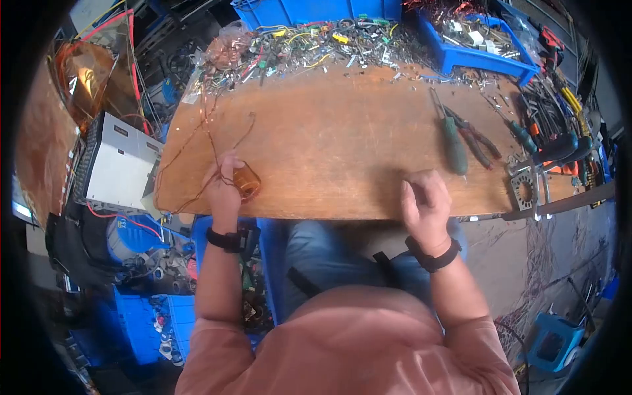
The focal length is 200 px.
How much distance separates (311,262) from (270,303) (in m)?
0.306

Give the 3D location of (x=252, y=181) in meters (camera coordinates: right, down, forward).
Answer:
(-0.122, -0.020, 0.344)

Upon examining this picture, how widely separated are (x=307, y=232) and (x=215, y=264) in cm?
33.4

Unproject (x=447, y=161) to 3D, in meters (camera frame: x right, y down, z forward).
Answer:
(0.226, -0.056, 0.314)

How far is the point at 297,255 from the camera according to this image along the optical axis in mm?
546

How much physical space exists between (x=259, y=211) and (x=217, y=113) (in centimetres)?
30.9

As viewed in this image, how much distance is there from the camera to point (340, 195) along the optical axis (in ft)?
1.147

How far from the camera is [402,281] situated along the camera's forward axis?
0.375 meters

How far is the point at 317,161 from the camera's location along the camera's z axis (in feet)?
1.224

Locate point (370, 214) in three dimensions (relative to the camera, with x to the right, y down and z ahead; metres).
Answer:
(0.082, 0.036, 0.333)

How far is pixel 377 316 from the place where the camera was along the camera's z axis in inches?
10.00

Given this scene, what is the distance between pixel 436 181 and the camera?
243 millimetres

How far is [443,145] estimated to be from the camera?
32.3 centimetres

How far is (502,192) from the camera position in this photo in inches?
10.97

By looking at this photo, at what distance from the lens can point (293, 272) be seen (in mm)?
494

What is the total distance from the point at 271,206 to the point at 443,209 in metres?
0.296
